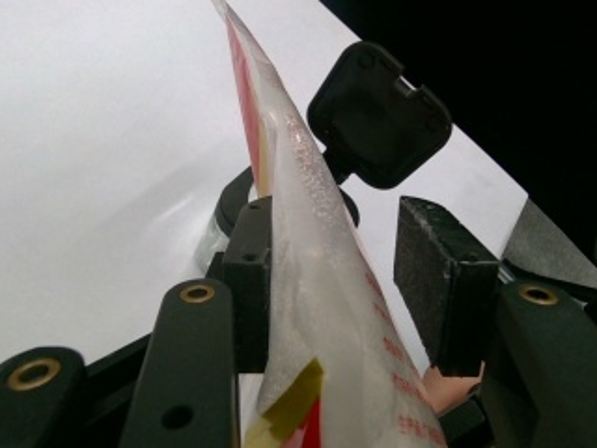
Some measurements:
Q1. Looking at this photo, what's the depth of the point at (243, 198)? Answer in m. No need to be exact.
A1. 0.23 meters

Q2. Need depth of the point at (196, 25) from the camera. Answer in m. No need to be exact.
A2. 0.38 meters

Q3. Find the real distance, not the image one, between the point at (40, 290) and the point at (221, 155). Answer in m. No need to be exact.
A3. 0.16 meters

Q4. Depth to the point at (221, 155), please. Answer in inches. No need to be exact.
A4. 13 inches

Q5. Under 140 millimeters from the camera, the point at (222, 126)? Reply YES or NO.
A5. NO

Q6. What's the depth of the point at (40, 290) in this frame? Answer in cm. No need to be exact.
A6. 24 centimeters

